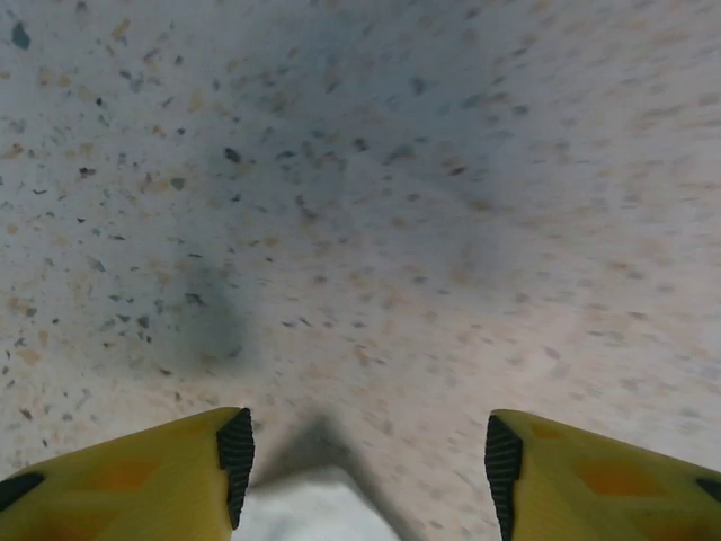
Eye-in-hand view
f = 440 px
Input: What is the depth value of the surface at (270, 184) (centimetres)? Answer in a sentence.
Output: The depth of the surface at (270, 184) is 9.8 cm.
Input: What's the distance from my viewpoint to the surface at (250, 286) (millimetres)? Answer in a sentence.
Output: The range from the camera to the surface at (250, 286) is 102 mm.
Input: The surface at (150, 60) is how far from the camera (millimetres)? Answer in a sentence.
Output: From the lens, the surface at (150, 60) is about 90 mm away.
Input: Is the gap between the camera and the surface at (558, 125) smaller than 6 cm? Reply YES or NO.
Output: NO.
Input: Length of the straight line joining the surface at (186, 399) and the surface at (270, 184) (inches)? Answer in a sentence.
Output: The 3D distance between the surface at (186, 399) and the surface at (270, 184) comes to 2.2 in.
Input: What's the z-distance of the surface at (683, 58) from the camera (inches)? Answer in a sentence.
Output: The camera sees the surface at (683, 58) at a depth of 4.3 in.
